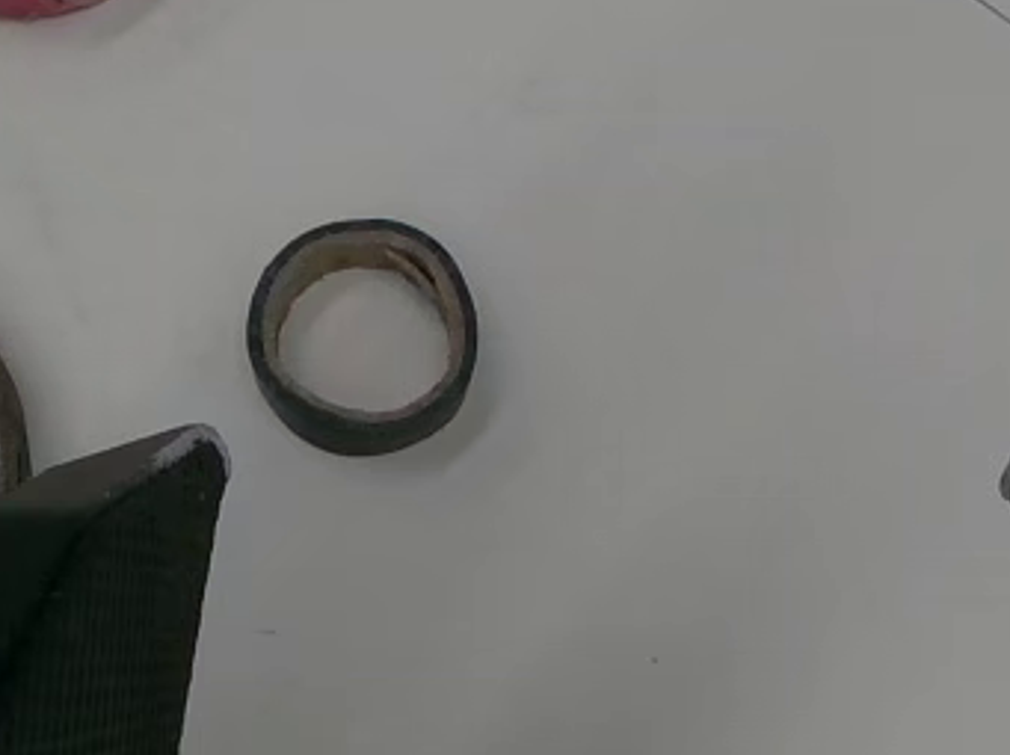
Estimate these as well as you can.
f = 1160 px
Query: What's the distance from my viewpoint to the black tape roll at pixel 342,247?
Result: I'd say 213 mm.
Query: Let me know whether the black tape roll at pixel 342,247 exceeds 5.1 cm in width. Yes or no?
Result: No
